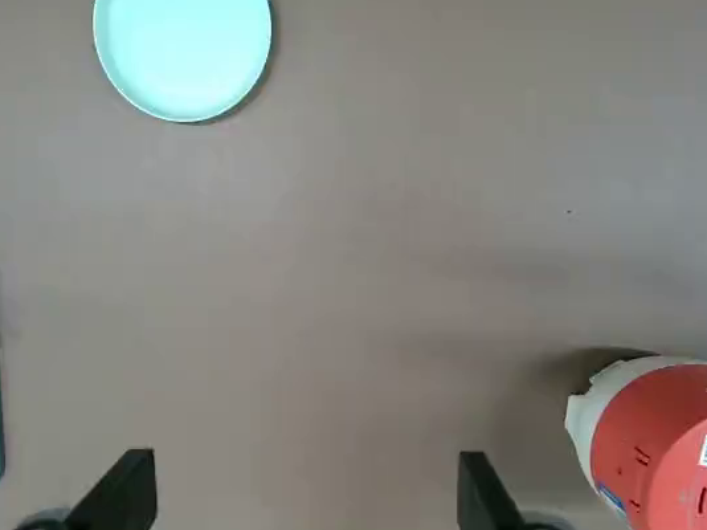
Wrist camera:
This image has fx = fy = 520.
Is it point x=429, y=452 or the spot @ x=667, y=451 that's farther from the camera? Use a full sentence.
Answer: In terms of distance to the camera, between point x=429, y=452 and the spot @ x=667, y=451 the larger belongs to point x=429, y=452.
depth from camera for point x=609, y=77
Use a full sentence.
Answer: The z-distance from the camera to point x=609, y=77 is 0.555 metres.
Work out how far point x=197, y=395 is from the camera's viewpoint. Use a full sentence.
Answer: Point x=197, y=395 is at a depth of 0.597 metres.
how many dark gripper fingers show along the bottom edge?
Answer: two fingers
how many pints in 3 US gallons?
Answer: There are 24 US pints in 3 US gallons.
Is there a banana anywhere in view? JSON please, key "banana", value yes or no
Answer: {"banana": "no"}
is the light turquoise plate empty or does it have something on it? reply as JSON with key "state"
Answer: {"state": "empty"}
